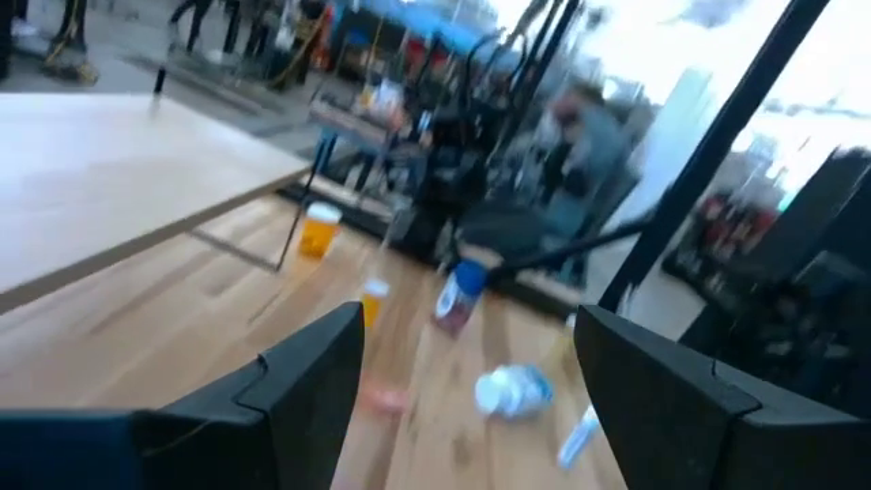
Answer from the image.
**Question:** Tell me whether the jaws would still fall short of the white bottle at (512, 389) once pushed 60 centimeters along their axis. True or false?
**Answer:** False.

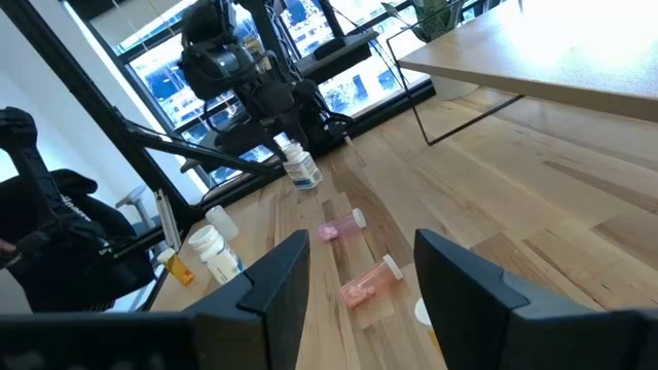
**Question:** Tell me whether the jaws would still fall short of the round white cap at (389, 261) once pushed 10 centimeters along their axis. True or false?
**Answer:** True.

